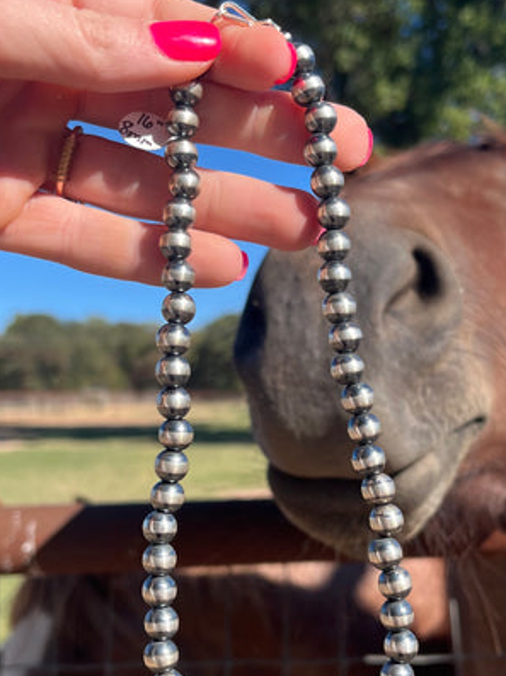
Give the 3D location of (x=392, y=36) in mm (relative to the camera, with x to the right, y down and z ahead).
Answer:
(2416, -5183, 14662)

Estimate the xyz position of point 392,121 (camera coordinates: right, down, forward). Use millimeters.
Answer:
(2551, -3925, 15412)

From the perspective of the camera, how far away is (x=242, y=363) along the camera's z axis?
47.4 inches

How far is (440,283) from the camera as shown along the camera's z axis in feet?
4.21

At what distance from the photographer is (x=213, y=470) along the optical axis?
1181 cm

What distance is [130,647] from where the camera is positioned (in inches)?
78.8

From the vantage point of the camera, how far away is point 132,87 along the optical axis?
1011 millimetres

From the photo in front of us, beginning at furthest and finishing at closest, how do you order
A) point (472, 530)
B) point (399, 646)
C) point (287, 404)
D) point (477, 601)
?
point (477, 601) > point (472, 530) > point (287, 404) > point (399, 646)

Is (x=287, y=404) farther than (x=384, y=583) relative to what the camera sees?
Yes

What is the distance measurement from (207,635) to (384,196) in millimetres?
1194

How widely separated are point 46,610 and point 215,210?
129 centimetres

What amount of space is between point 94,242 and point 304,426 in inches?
15.8

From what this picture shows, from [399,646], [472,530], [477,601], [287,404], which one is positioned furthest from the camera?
[477,601]

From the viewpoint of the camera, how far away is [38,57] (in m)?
0.97

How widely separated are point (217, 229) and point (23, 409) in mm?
40526

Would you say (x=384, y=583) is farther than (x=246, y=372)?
No

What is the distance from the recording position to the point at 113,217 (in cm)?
124

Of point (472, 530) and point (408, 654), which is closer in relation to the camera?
point (408, 654)

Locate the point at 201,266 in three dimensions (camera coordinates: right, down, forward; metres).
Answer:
(-0.07, -0.10, 1.17)

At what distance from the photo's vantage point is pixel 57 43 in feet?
3.15

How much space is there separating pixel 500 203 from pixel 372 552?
925mm

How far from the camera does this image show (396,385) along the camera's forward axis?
3.93 feet

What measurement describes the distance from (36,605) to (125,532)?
992mm
